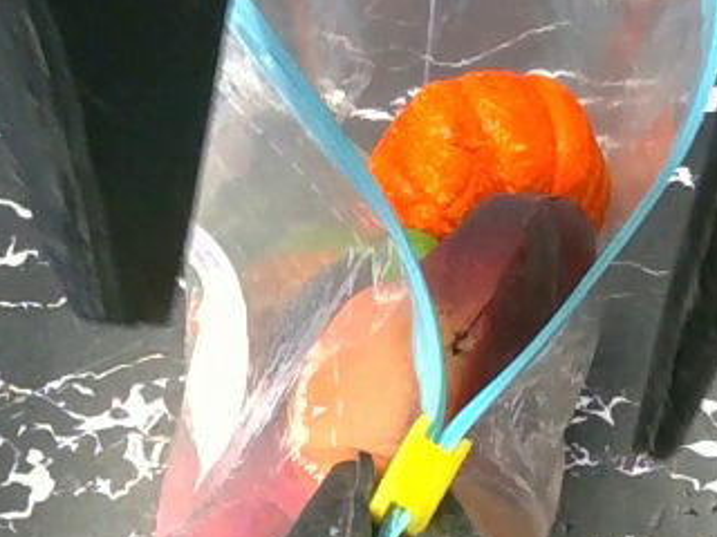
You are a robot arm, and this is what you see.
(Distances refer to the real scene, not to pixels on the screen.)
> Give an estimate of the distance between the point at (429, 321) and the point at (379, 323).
1.5 cm
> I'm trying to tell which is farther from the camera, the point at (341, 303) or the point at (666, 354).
the point at (341, 303)
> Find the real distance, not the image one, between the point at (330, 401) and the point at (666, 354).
6.2 cm
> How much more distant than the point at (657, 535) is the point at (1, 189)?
15.2 cm
